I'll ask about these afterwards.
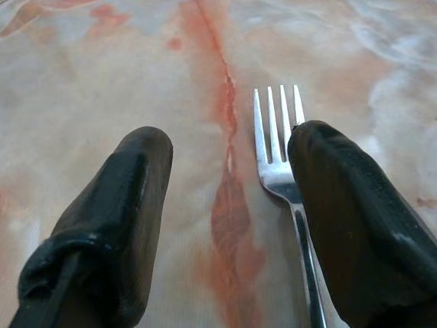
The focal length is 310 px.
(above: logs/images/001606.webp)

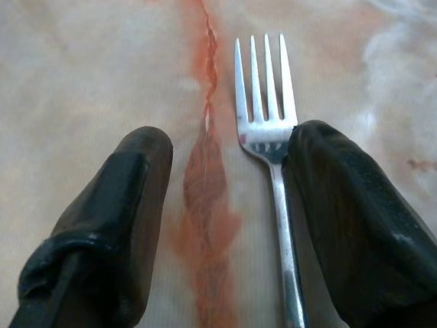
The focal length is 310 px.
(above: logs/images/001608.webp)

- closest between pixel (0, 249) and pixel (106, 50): pixel (0, 249)
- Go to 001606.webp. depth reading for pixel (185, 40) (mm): 206
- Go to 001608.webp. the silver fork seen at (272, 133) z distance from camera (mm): 114
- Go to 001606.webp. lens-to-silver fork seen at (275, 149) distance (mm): 139
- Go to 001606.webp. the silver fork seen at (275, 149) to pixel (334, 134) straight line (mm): 52
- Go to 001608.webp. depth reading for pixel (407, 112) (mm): 117
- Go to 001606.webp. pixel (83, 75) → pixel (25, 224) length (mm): 103
